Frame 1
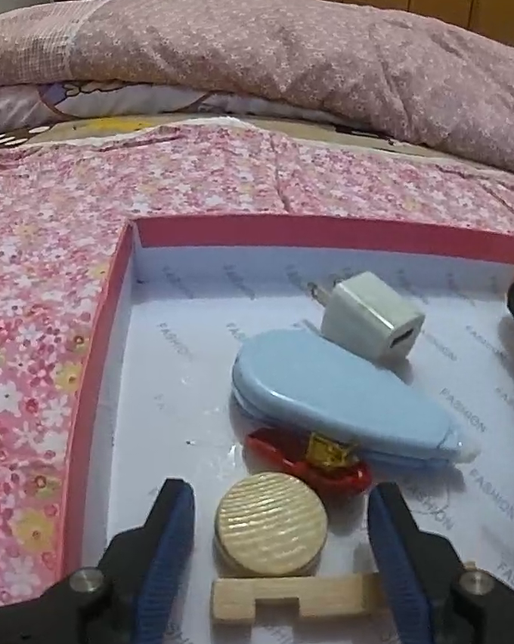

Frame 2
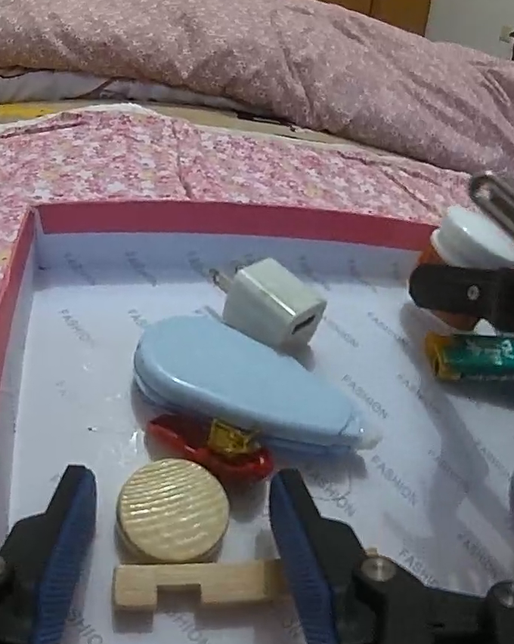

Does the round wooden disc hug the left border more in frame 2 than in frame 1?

Yes.

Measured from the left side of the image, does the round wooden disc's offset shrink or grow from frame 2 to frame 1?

Grow.

